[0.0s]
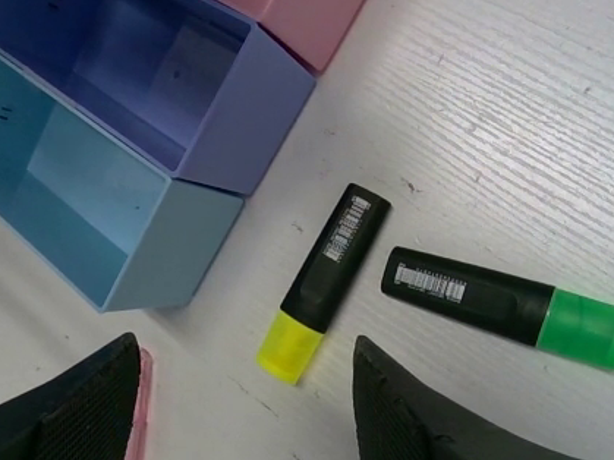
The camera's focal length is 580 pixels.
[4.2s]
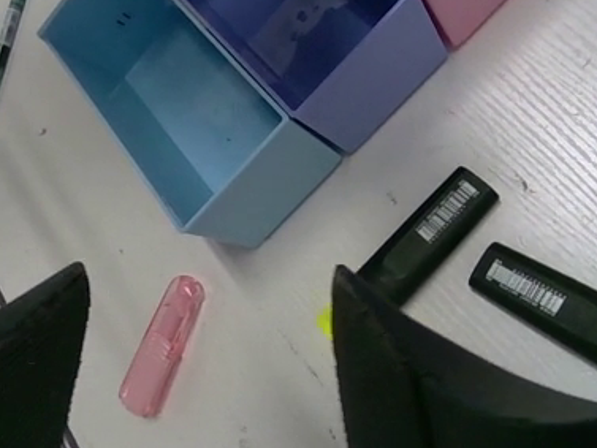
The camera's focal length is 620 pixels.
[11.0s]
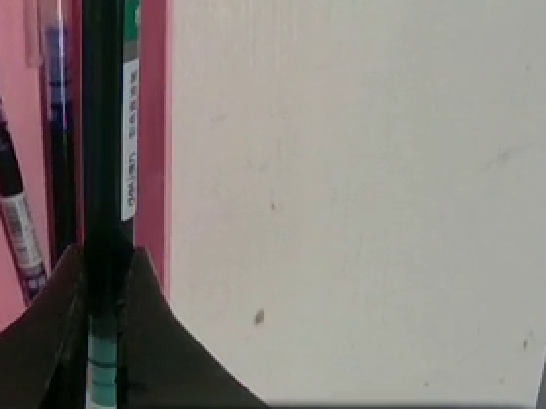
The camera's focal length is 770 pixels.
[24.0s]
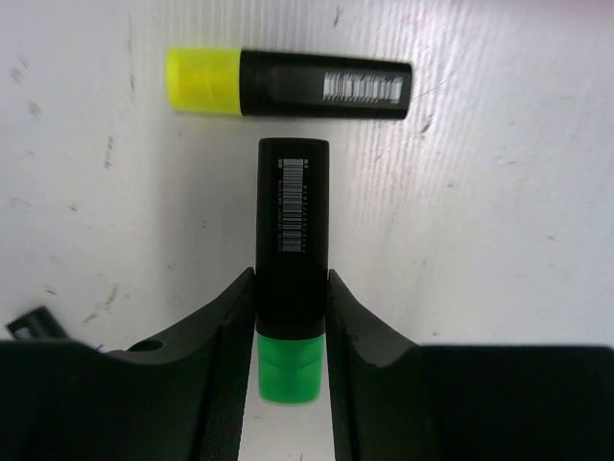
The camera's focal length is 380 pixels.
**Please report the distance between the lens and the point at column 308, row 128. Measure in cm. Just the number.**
18

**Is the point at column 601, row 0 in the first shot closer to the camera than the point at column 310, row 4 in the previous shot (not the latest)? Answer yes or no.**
yes

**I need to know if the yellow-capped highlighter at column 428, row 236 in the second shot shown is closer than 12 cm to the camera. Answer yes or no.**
no

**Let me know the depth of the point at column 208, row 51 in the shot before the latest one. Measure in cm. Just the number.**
31

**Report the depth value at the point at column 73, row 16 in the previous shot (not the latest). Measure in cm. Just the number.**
26

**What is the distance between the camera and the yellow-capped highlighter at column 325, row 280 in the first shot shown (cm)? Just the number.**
28

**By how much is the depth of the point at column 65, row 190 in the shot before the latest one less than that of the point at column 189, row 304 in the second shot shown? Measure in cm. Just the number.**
8

